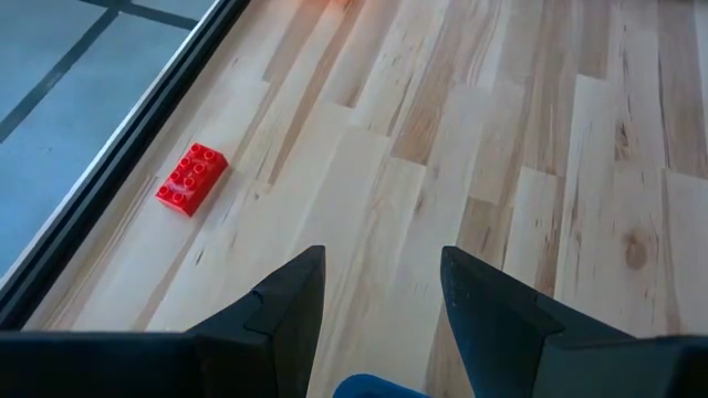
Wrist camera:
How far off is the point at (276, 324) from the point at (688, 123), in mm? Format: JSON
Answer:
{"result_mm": 482}
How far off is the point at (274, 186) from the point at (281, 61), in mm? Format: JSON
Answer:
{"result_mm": 162}
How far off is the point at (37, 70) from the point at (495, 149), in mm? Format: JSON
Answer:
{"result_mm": 2026}
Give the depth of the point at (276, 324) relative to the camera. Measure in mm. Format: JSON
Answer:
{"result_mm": 62}
